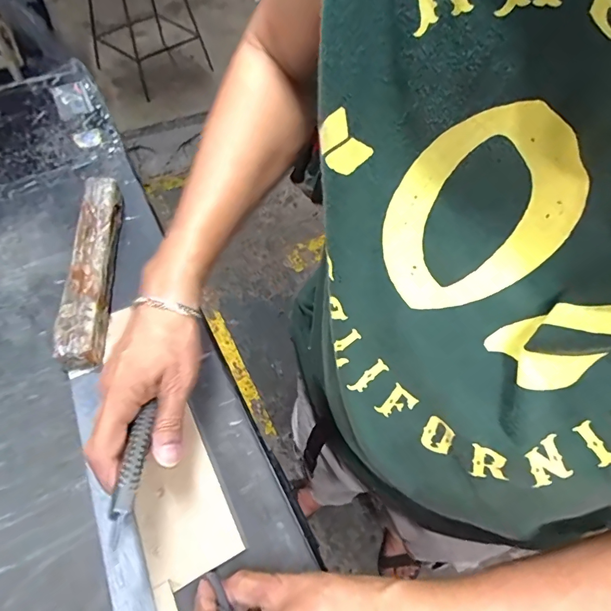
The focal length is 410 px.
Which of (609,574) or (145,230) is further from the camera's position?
(145,230)

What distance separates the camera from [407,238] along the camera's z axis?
0.740 ft

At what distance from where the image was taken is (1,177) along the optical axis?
23.77 inches

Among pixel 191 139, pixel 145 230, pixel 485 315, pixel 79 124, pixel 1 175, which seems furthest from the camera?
pixel 191 139

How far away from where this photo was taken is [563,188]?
17.5 centimetres

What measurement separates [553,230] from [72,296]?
43.2 centimetres

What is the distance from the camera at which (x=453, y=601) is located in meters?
0.247

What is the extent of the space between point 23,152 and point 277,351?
938 millimetres

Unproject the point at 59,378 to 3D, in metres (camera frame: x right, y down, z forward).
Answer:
(-0.250, 0.074, 0.416)

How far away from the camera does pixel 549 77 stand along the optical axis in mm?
148

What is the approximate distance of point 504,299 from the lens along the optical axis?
0.208 meters

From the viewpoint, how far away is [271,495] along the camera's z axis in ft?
1.191

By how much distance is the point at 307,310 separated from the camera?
433 millimetres

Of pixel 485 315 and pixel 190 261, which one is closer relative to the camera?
pixel 485 315

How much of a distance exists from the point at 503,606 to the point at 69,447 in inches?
14.34

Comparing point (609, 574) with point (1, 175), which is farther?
point (1, 175)

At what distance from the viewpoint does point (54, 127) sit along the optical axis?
673mm

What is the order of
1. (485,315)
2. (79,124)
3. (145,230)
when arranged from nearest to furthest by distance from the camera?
(485,315) → (145,230) → (79,124)

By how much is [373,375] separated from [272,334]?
121.6 centimetres

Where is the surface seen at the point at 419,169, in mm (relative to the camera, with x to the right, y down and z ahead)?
(58, -70, 209)

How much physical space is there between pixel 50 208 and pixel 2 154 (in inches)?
7.36

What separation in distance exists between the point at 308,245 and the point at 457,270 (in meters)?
1.494

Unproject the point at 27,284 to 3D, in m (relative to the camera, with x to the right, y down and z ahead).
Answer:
(-0.325, -0.024, 0.478)
